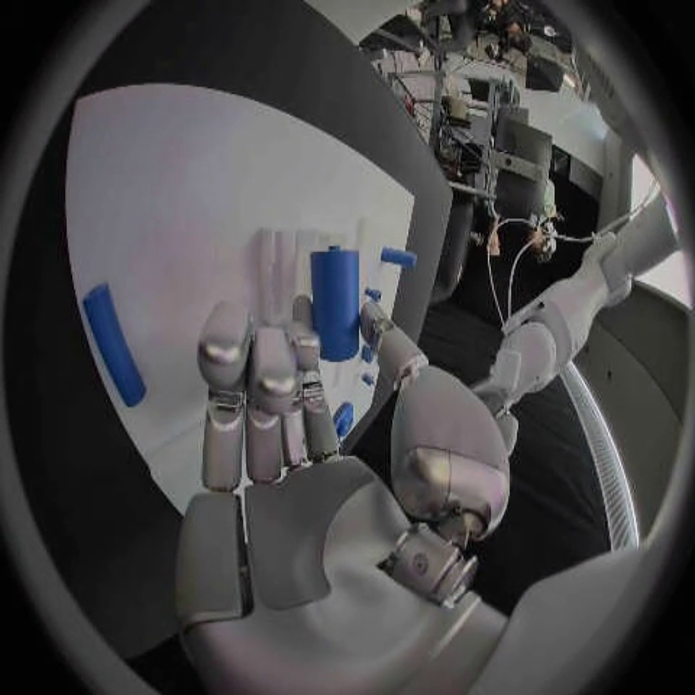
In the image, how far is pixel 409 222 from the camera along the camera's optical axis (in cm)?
28.6

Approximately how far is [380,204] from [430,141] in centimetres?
112.8

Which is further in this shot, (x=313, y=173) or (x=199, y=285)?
(x=313, y=173)

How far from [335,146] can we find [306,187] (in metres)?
0.041

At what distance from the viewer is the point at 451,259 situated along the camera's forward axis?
4.099 ft

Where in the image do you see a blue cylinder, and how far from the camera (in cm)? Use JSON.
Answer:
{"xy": [335, 303], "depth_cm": 11.6}

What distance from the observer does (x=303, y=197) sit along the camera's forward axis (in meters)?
0.123

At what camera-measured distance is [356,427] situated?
1.480 feet

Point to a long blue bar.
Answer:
[113, 342]

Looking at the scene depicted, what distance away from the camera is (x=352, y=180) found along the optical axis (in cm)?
15.3

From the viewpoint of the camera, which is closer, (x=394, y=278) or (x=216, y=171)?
(x=216, y=171)

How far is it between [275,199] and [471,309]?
3.453 m

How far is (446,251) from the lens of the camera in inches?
47.93

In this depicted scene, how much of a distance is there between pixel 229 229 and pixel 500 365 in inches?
13.53

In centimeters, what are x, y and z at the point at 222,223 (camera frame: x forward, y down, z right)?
(8.8, -5.5, -6.7)

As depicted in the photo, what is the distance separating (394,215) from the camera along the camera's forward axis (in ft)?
0.778

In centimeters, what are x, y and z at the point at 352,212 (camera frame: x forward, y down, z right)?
(16.8, -10.3, 1.0)

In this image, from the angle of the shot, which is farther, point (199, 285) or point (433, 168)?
point (433, 168)

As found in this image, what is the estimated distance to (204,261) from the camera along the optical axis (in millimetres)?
88
